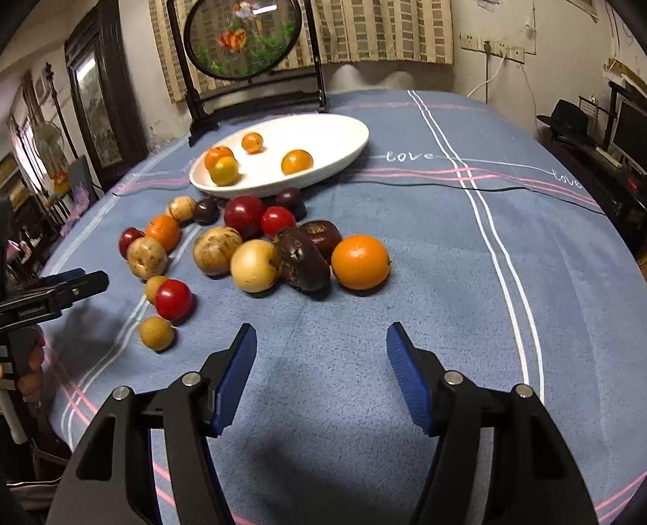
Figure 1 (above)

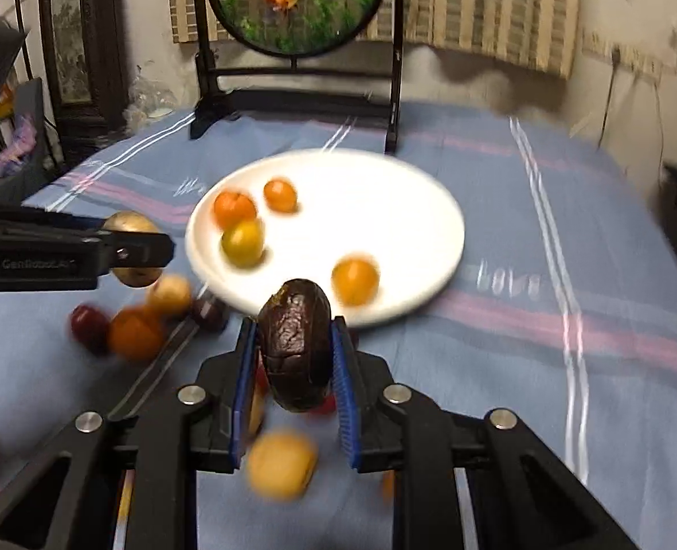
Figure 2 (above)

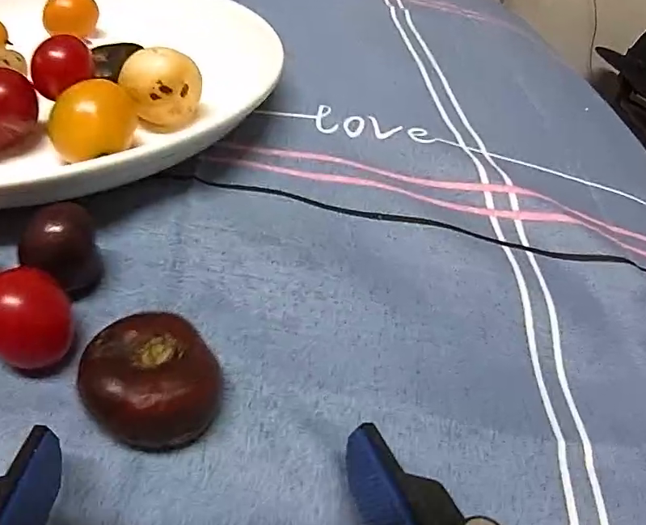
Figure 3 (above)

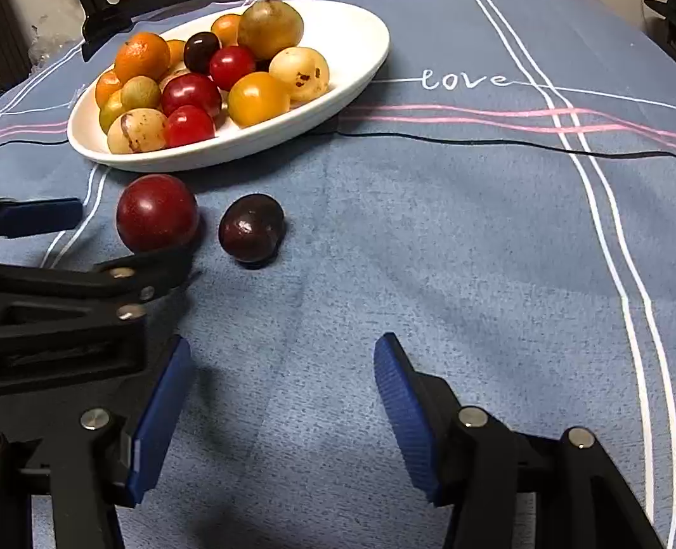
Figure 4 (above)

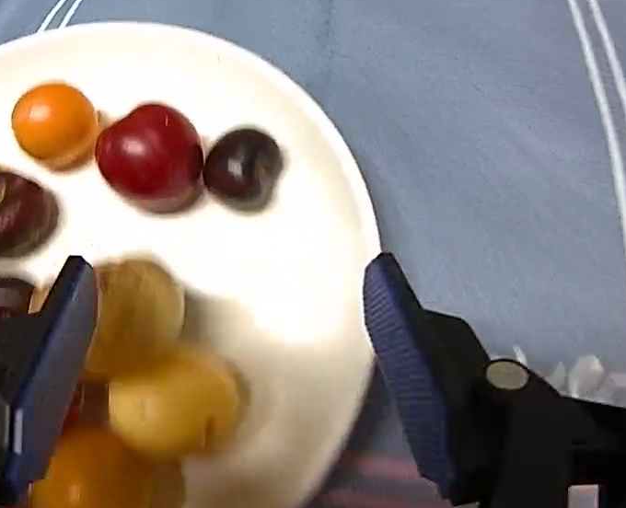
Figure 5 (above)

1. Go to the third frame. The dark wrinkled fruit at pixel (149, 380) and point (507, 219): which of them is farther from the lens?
Point (507, 219).
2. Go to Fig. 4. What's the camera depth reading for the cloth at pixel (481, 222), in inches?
6.7 in.
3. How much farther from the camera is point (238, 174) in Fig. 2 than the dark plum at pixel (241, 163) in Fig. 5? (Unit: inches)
6.5 in.
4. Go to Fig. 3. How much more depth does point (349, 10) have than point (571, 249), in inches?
6.6 in.
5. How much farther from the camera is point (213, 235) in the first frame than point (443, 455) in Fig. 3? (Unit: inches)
2.3 in.
